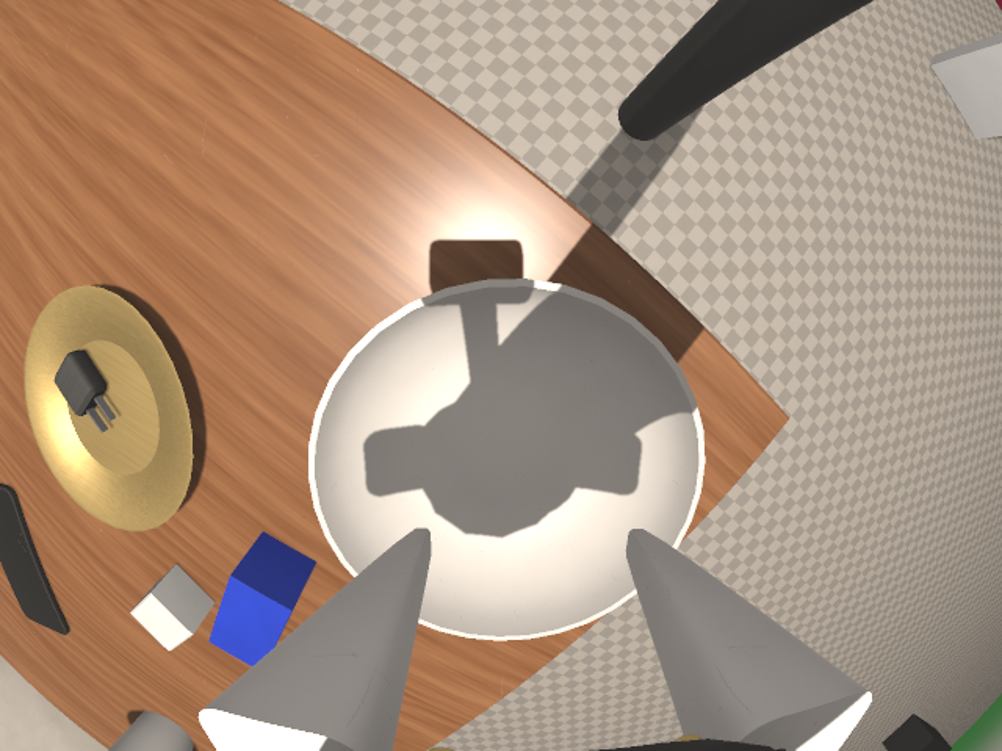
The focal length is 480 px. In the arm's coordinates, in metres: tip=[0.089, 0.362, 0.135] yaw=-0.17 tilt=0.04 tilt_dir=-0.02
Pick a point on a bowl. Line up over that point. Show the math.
Bowl: pixel (508, 452)
Going straight down, the gripper lands at: (511, 433)
Offset right in the picture ≈ -0.002 m
Offset up in the picture ≈ -0.011 m
Picture right, in the arm's axes = (cos(yaw), sin(yaw)) = (cos(-0.17), sin(-0.17)) = (0.986, -0.169)
Picture up, in the arm's axes = (-sin(yaw), cos(yaw)) = (0.169, 0.986)
Move = offset right × picture right + offset up × picture up = -0.002 × (0.986, -0.169) + (-0.011) × (0.169, 0.986) = (-0.004, -0.011) m
Goal = tip + move = (0.089, 0.362) + (-0.004, -0.011) = (0.085, 0.351) m
Length of the move = √((-0.004)² + (-0.011)²) = 0.012 m
Lined up before moving (within 0.02 m)? 0.012 < 0.02, so yes
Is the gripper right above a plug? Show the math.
Plug: pixel (83, 387)
Going straight down, the gripper lands at: (511, 433)
Offset right in the picture ≈ -0.254 m
Offset up in the picture ≈ 0.026 m
Picture right, in the arm's axes = (cos(yaw), sin(yaw)) = (cos(-0.17), sin(-0.17)) = (0.986, -0.169)
Picture up, in the arm's axes = (-sin(yaw), cos(yaw)) = (0.169, 0.986)
Move = offset right × picture right + offset up × picture up = -0.254 × (0.986, -0.169) + 0.026 × (0.169, 0.986) = (-0.246, 0.069) m
Goal = tip + move = (0.089, 0.362) + (-0.246, 0.069) = (-0.157, 0.431) m
Length of the move = √((-0.246)² + 0.069²) = 0.255 m
Lined up (within 0.02 m)? 0.255 ≥ 0.02, so no
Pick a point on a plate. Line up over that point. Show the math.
Plate: pixel (140, 396)
Going straight down, the gripper lands at: (511, 433)
Offset right in the picture ≈ -0.221 m
Offset up in the picture ≈ 0.016 m
Picture right, in the arm's axes = (cos(yaw), sin(yaw)) = (cos(-0.17), sin(-0.17)) = (0.986, -0.169)
Picture up, in the arm's axes = (-sin(yaw), cos(yaw)) = (0.169, 0.986)
Move = offset right × picture right + offset up × picture up = -0.221 × (0.986, -0.169) + 0.016 × (0.169, 0.986) = (-0.215, 0.053) m
Goal = tip + move = (0.089, 0.362) + (-0.215, 0.053) = (-0.126, 0.415) m
Length of the move = √((-0.215)² + 0.053²) = 0.221 m
Lined up before moving (within 0.02 m)? 0.221 ≥ 0.02, so no
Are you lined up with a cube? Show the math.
Cube: pixel (173, 607)
Going straight down, the gripper lands at: (511, 433)
Offset right in the picture ≈ -0.215 m
Offset up in the picture ≈ -0.117 m
Picture right, in the arm's axes = (cos(yaw), sin(yaw)) = (cos(-0.17), sin(-0.17)) = (0.986, -0.169)
Picture up, in the arm's axes = (-sin(yaw), cos(yaw)) = (0.169, 0.986)
Move = offset right × picture right + offset up × picture up = -0.215 × (0.986, -0.169) + (-0.117) × (0.169, 0.986) = (-0.232, -0.079) m
Goal = tip + move = (0.089, 0.362) + (-0.232, -0.079) = (-0.143, 0.283) m
Length of the move = √((-0.232)² + (-0.079)²) = 0.245 m
Lined up (within 0.02 m)? 0.245 ≥ 0.02, so no
